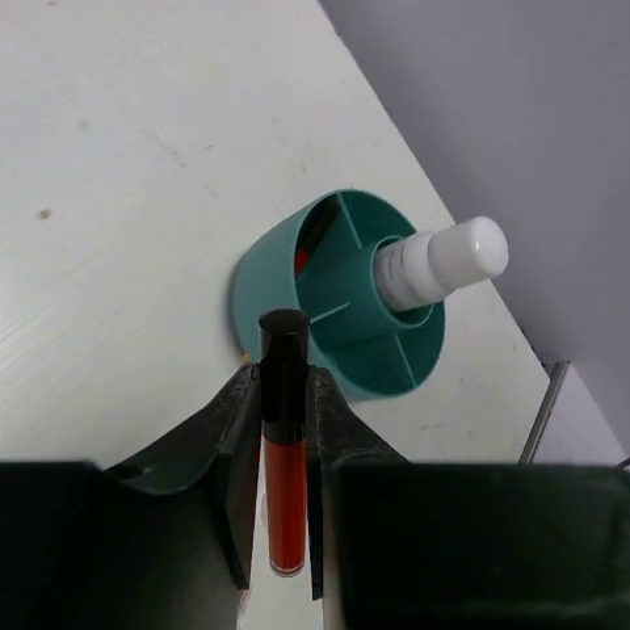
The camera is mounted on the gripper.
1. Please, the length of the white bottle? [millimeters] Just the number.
79
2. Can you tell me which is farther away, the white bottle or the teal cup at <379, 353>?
teal cup
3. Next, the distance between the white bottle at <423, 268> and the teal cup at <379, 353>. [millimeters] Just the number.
92
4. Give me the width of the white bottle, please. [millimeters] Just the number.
37
